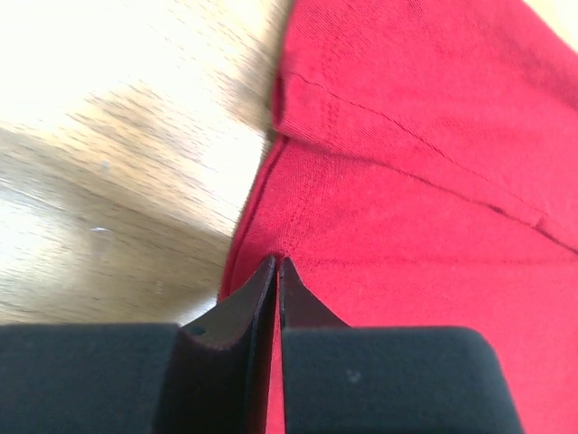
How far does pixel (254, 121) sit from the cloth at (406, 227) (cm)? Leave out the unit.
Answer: 10.2
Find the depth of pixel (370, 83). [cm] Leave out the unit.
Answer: 15.7
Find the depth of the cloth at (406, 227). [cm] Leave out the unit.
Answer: 18.9
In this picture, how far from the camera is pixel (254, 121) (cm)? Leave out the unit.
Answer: 13.5
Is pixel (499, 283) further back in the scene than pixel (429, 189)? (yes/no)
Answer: yes
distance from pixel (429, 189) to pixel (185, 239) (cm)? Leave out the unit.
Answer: 13.0
